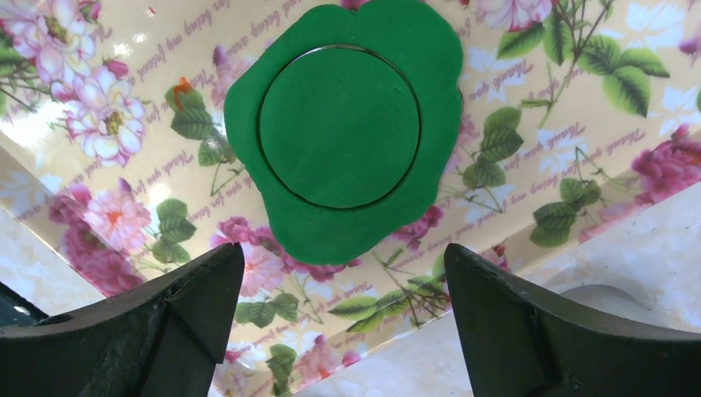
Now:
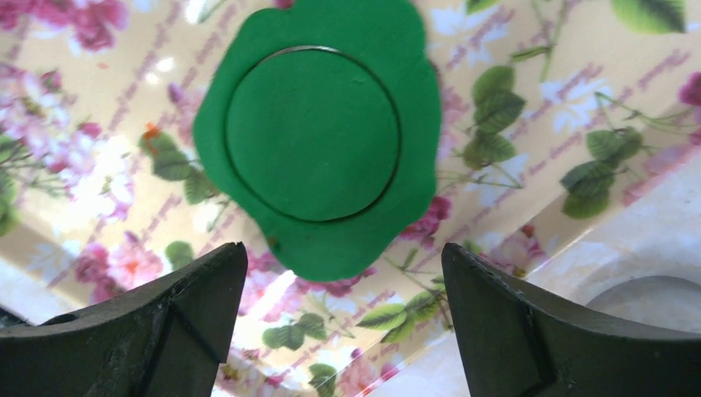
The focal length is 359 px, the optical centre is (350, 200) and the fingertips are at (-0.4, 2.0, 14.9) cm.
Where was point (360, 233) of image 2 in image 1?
[359, 224]
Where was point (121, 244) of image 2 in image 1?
[111, 190]
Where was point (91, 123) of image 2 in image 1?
[119, 62]
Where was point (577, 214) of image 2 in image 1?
[541, 243]
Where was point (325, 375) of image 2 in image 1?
[284, 356]
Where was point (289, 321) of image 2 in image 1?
[264, 298]
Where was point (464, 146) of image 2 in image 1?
[466, 167]
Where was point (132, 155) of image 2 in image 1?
[154, 104]
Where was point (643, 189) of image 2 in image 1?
[595, 232]
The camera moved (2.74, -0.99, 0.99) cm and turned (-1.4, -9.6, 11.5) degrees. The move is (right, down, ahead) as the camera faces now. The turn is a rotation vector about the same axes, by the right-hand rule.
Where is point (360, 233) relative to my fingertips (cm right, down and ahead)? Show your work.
In image 1: (359, 224)
Lens distortion: small
Without the rotation = (359, 224) rotated by (1.4, 9.6, -11.5) degrees = (423, 207)
Parallax in x = 423 - 360 = 63 px
Pixels from centre = 423 - 350 = 73 px
Depth = (focal length * move right - pixels from centre * move ahead) / parallax = (359 * 2.74 - 73 * 0.99) / 63 = (983.66 - 72.27) / 63 = 911.39 / 63 = 14.5 cm
Right of the camera = (x - centre x) * depth / focal length = (360 - 350) * 14.5 / 359 = 0.4 cm
Down from the camera = (y - centre y) * depth / focal length = (233 - 200) * 14.5 / 359 = 1.3 cm
Offset = (right, down, depth) - fingertips = (0.4, 1.3, 14.5) - (-0.4, 2.0, 14.9) = (0.8, -0.7, -0.4) cm
If I closed now, would that point be between the fingertips? yes
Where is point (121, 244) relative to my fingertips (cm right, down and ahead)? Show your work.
In image 1: (111, 190)
Lens distortion: small
Without the rotation = (111, 190) rotated by (1.4, 9.6, -11.5) degrees = (191, 220)
Parallax in x = 191 - 121 = 70 px
Pixels from centre = 191 - 350 = -159 px
Depth = (focal length * move right - pixels from centre * move ahead) / parallax = (359 * 2.74 - (-159) * 0.99) / 70 = (983.66 - (-157.41)) / 70 = 1141.07 / 70 = 16.3 cm
Right of the camera = (x - centre x) * depth / focal length = (121 - 350) * 16.3 / 359 = -10.4 cm
Down from the camera = (y - centre y) * depth / focal length = (244 - 200) * 16.3 / 359 = 2.0 cm
Offset = (right, down, depth) - fingertips = (-10.4, 2.0, 16.3) - (-0.4, 2.0, 14.9) = (-10.0, 0.0, 1.4) cm
If I closed now, would that point be between the fingertips? no
